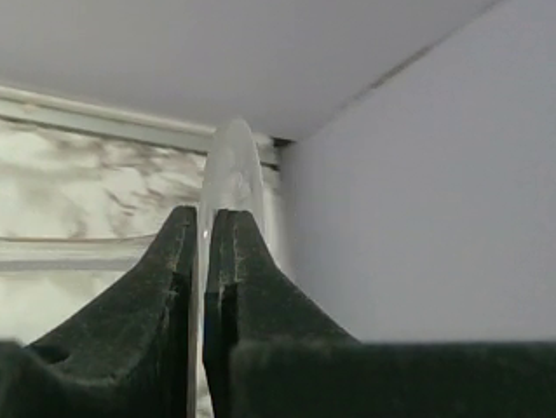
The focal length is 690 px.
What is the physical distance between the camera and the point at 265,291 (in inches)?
3.85

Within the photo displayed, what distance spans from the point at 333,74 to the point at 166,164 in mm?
184

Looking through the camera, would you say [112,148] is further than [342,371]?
Yes

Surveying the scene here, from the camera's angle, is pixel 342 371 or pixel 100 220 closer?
pixel 342 371

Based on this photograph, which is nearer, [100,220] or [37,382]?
[37,382]

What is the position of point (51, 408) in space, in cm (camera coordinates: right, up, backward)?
(-1.2, -1.1, -3.7)

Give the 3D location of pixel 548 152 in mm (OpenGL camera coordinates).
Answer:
(206, 44, -532)

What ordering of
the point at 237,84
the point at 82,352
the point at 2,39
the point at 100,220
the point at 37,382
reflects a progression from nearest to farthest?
the point at 37,382 < the point at 82,352 < the point at 2,39 < the point at 100,220 < the point at 237,84

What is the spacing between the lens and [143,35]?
0.556 meters

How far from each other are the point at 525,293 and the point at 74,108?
417 millimetres

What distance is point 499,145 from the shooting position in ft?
1.862

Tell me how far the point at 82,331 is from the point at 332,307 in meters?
0.642

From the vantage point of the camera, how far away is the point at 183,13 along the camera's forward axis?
53.4 centimetres

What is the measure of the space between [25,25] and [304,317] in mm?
504

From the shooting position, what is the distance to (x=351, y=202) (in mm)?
706

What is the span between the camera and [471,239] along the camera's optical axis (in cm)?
58.4

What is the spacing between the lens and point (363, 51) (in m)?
0.626

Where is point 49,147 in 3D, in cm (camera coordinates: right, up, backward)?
(-20.2, 5.5, -59.5)

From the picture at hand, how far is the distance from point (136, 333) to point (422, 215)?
56.5 cm

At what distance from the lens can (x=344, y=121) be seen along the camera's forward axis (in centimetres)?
72.4

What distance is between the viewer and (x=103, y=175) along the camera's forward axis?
2.026ft

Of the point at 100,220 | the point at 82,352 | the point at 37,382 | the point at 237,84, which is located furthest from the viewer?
the point at 237,84

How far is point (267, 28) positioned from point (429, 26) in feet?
0.481
